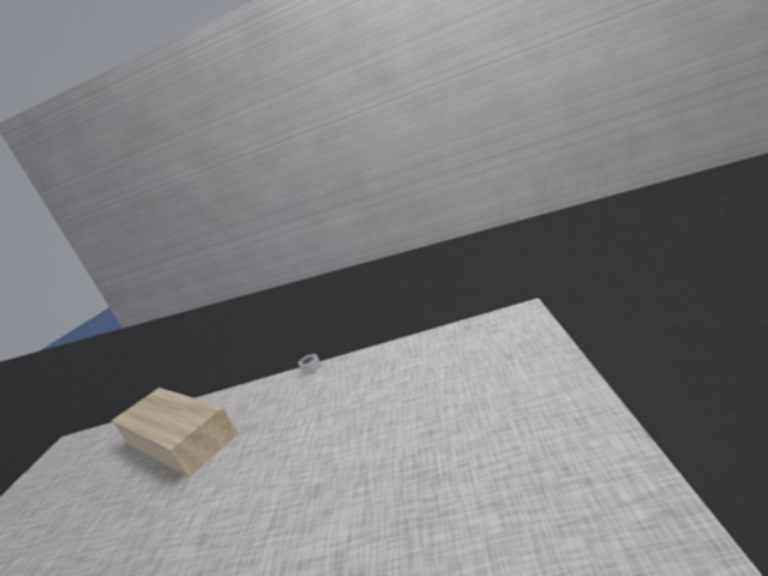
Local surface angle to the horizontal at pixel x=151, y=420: 0°
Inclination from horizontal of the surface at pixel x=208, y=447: 90°
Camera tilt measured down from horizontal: 20°
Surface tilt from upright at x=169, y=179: 0°
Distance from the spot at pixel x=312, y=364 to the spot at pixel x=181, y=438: 9 centimetres
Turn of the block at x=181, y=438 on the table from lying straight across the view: 36°
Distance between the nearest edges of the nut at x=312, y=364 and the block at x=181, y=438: 5 centimetres
